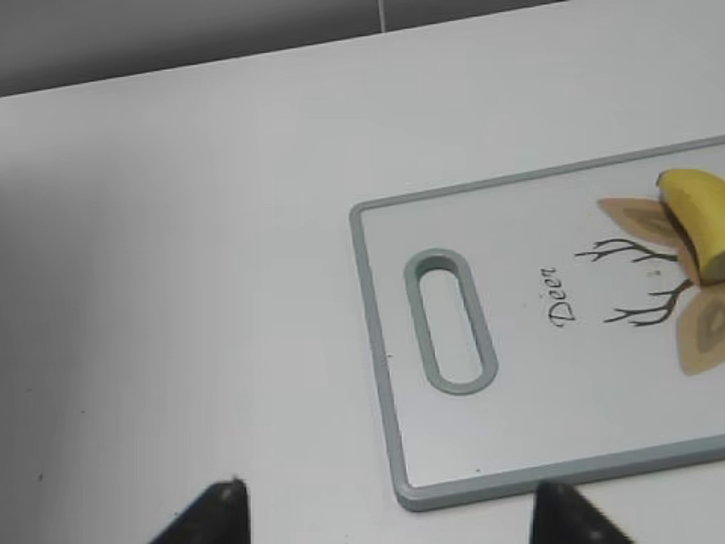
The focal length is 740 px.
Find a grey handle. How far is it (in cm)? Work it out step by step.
Location: (432, 260)
Opposite edges: (416, 332), (482, 312)
Span in pixels = √((482 - 416)² + (332 - 312)²) = 69 px
Physical span ≈ 3.9 cm
Distance = focal length · physical span / span in pixels = 740 · 3.9 / 69 = 41.8 cm
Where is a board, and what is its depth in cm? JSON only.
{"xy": [606, 369], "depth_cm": 38.5}
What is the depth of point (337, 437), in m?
0.385
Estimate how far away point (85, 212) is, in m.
0.525
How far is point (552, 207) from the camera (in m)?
0.466
